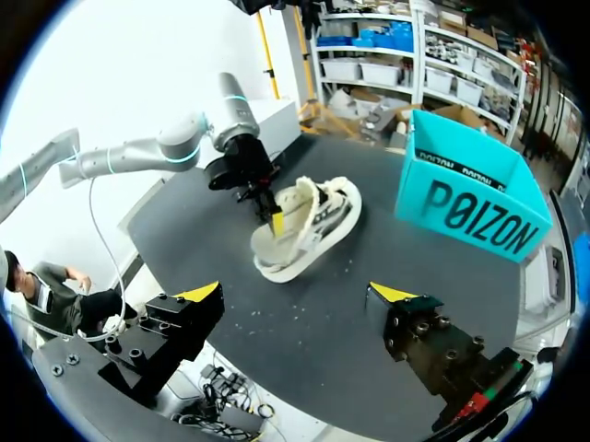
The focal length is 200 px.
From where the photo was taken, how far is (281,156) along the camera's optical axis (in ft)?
1.978

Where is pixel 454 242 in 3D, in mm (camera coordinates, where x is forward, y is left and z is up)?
(317, -344, -51)

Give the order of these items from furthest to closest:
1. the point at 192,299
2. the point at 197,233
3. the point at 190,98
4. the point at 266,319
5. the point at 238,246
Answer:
1. the point at 190,98
2. the point at 197,233
3. the point at 238,246
4. the point at 266,319
5. the point at 192,299

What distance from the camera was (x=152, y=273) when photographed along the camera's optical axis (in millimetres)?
396

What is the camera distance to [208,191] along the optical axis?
0.552 metres

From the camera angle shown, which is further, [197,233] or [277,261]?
[197,233]

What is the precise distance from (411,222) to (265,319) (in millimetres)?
351

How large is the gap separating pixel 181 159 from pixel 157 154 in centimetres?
5.6

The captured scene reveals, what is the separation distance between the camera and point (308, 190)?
12.21 inches

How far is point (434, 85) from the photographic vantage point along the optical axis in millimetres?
1208

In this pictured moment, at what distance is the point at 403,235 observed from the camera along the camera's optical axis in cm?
35.7

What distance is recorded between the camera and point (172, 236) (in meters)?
0.460

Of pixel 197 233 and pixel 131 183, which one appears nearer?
pixel 197 233

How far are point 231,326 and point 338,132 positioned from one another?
223.4cm

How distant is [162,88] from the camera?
0.992m

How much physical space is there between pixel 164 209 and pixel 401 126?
196.7 cm

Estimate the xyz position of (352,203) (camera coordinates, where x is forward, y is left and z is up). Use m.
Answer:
(0.372, -0.111, 0.032)

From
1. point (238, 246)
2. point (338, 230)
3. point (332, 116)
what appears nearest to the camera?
point (338, 230)

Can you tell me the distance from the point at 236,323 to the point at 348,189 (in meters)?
0.335

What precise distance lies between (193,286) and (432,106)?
8.053 ft

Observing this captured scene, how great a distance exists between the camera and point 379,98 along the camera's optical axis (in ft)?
6.211

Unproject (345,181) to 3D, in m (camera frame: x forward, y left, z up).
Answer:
(0.361, -0.094, 0.072)

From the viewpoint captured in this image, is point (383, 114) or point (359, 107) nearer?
point (383, 114)
